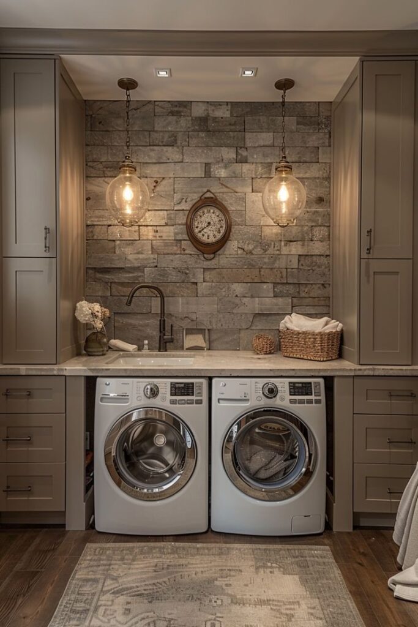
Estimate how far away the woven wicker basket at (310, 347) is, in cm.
300.8
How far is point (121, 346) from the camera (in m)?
3.355
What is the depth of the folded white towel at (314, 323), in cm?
309.0
